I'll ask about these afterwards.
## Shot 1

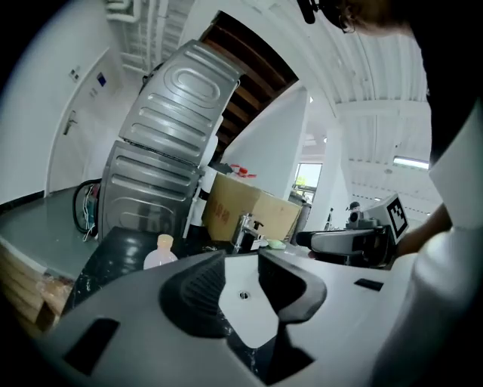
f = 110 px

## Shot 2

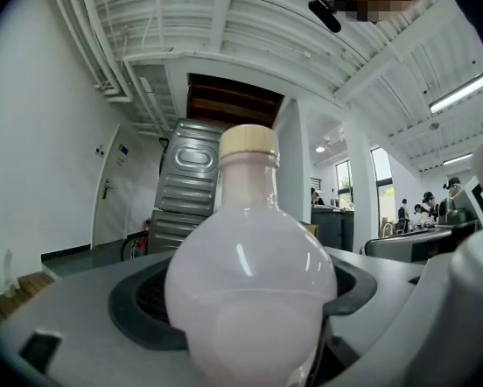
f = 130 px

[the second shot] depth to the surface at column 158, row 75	1.249 m
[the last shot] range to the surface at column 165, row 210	0.946 m
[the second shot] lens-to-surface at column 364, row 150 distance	1.231 m
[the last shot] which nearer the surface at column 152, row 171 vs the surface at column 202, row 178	the surface at column 202, row 178
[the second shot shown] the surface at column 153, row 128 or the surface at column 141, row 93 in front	the surface at column 141, row 93
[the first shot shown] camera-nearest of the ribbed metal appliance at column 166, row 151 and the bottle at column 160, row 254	the bottle
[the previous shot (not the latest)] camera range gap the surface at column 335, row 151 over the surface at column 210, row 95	0.873 m
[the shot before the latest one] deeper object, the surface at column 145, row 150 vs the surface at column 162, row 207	the surface at column 162, row 207
